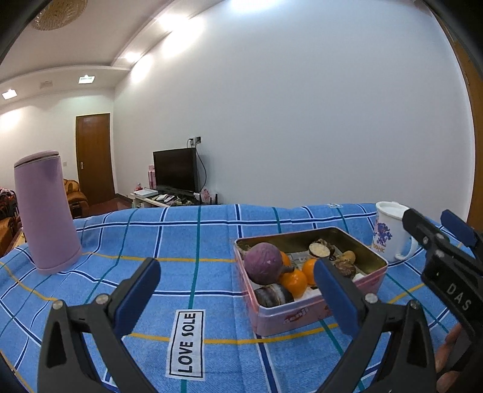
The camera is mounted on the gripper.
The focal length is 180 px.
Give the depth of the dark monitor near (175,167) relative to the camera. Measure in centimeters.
187.8 cm.
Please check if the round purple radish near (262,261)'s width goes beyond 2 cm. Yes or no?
Yes.
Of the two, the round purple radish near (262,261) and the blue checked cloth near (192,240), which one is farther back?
The blue checked cloth.
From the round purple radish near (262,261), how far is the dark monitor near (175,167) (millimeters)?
1883 mm.
